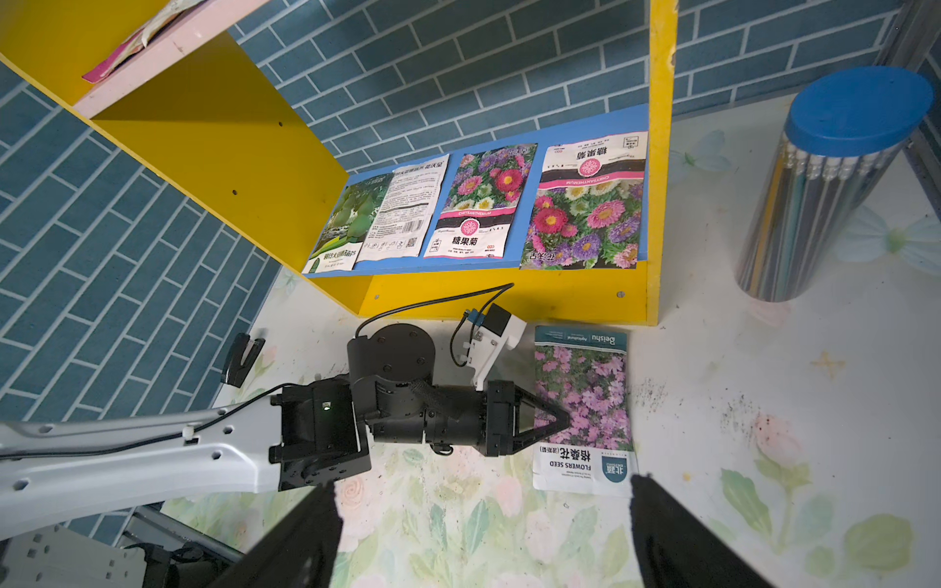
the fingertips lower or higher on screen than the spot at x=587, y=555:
higher
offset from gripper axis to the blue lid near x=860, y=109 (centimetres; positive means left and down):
[-25.2, -9.9]
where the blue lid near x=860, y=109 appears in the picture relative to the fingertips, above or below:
above
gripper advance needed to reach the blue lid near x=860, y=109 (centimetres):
18.8
